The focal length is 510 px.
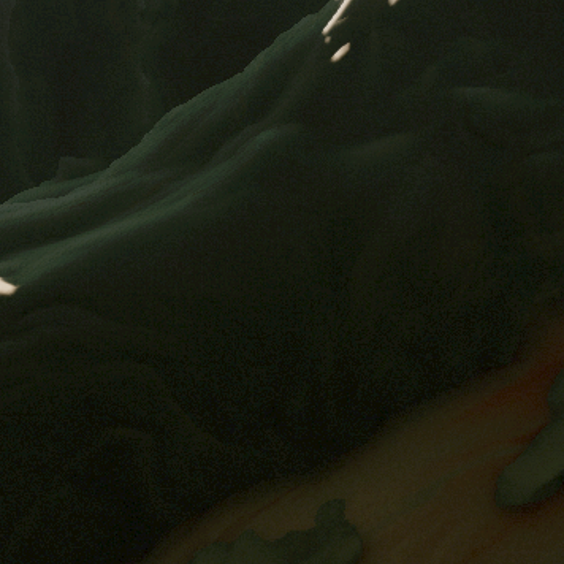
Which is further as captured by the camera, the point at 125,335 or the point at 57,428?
the point at 57,428

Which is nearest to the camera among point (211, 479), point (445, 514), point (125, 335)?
point (445, 514)

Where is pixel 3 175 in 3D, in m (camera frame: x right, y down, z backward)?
(-14.74, -5.74, -27.45)

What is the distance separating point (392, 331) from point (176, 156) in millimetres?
7377

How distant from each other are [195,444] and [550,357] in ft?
25.1

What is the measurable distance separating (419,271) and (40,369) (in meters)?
7.72

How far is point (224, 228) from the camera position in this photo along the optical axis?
8.65 metres

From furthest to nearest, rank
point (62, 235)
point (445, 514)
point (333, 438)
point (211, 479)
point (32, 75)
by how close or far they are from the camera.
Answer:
point (32, 75) → point (62, 235) → point (211, 479) → point (333, 438) → point (445, 514)

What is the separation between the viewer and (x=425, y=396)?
10.5 m

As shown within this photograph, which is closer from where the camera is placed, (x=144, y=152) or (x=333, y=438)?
(x=333, y=438)

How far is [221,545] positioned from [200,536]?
898 millimetres

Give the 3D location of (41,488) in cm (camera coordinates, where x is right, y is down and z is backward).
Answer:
(-488, 420, -1073)

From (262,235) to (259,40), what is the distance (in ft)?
51.0

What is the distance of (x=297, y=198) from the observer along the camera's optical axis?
9.19 meters

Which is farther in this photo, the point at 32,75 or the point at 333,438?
the point at 32,75

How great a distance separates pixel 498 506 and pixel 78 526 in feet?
27.7

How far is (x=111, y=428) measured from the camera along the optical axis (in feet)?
36.7

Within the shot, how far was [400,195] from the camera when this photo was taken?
10054 millimetres

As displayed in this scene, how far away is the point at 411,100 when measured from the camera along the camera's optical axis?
1059cm

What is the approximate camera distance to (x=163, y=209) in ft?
32.0

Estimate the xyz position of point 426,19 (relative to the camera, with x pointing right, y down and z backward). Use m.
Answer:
(3.39, -6.11, -11.44)

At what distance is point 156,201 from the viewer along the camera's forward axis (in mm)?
11148

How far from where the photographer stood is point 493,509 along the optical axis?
8186 mm
